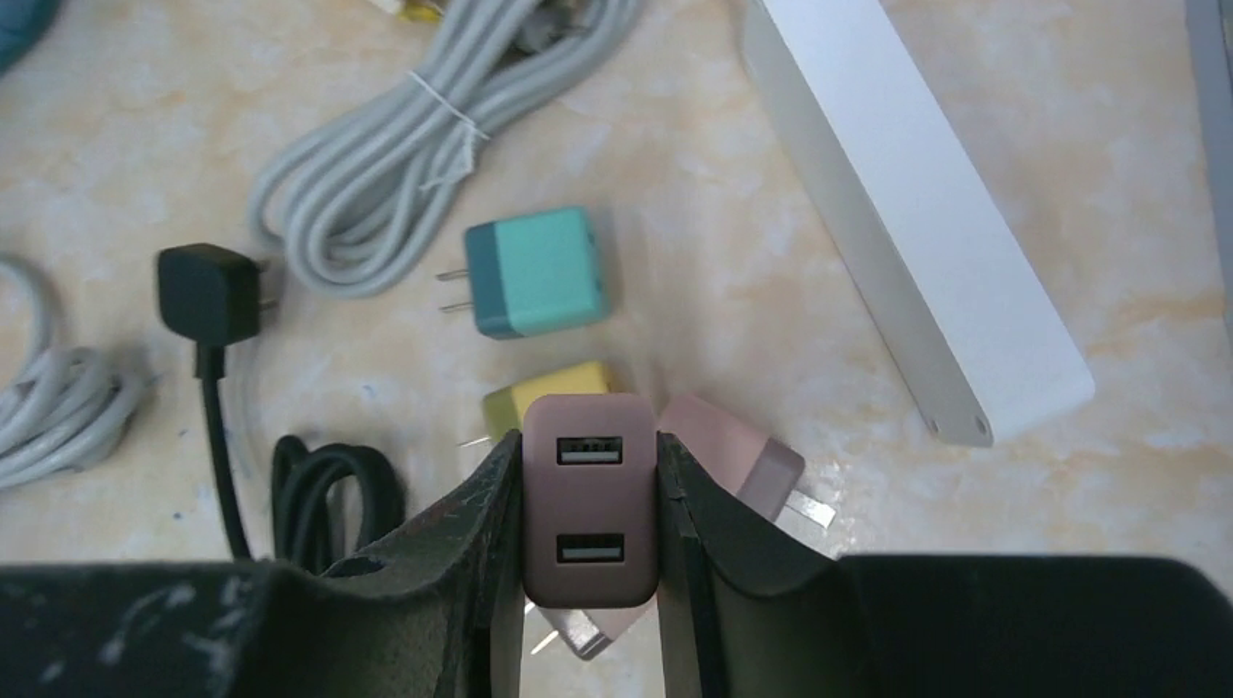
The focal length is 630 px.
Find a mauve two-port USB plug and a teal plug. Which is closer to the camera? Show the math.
Mauve two-port USB plug: pixel (589, 496), depth ≈ 11.8 cm
Teal plug: pixel (540, 271), depth ≈ 22.1 cm
Compare the depths: 11.8 < 22.1
Answer: mauve two-port USB plug
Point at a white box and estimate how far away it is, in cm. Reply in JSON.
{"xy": [908, 191], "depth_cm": 18.0}
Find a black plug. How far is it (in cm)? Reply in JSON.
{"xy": [207, 291], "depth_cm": 23.5}
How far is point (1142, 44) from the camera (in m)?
0.220
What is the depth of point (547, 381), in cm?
21.9
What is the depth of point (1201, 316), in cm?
20.8
